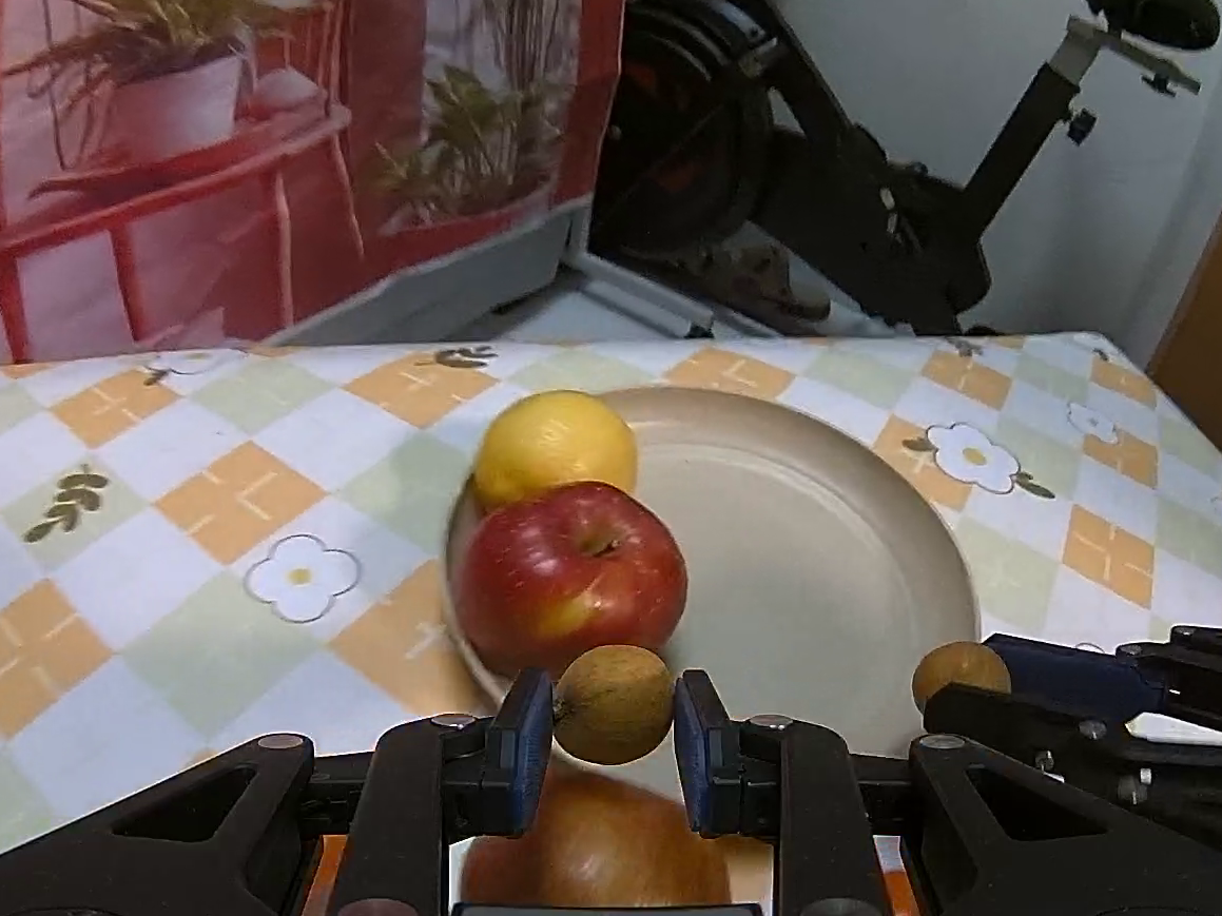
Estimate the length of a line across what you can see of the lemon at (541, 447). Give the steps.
Physical size: about 5.5 cm
Edge pixels: (478, 454), (634, 437)
Size in pixels = sqrt((634 - 478)^2 + (454 - 437)^2) = 157 px
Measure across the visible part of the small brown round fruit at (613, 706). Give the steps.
Physical size: about 2.4 cm
Edge pixels: (613, 645), (613, 763)
Size in pixels = 763 - 645 = 118 px
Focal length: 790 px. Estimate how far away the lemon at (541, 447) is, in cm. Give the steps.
Depth = focal length * physical size / size in pixels = 790 * 5.5 / 157 = 27.7 cm
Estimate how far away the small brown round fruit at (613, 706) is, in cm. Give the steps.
Depth = focal length * physical size / size in pixels = 790 * 2.4 / 118 = 16.1 cm
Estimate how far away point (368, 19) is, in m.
0.728
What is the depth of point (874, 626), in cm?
29.1
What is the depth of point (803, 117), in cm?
109.8
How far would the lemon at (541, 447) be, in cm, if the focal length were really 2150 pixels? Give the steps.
Depth = focal length * physical size / size in pixels = 2150 * 5.5 / 157 = 75.3 cm
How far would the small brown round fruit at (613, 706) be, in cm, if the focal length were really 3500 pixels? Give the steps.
Depth = focal length * physical size / size in pixels = 3500 * 2.4 / 118 = 71.2 cm
